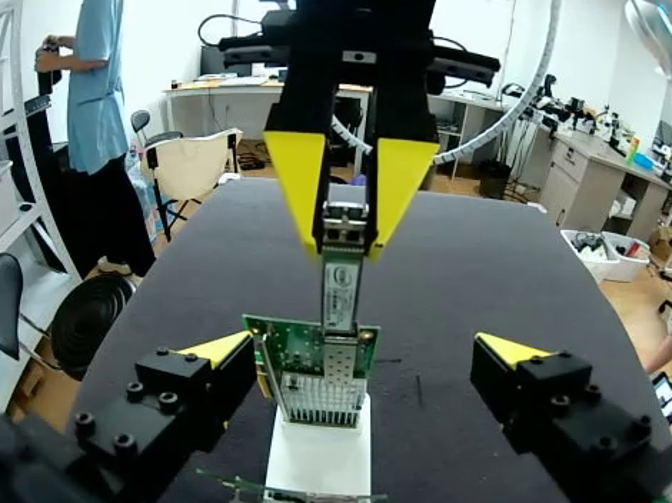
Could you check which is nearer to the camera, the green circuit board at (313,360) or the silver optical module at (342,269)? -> The silver optical module
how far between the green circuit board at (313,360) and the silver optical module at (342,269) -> About 7 centimetres
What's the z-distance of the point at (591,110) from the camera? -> About 137 centimetres
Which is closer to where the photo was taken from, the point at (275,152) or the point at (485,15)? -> The point at (275,152)
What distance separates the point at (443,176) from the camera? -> About 260 centimetres
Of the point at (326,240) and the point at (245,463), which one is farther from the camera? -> The point at (245,463)
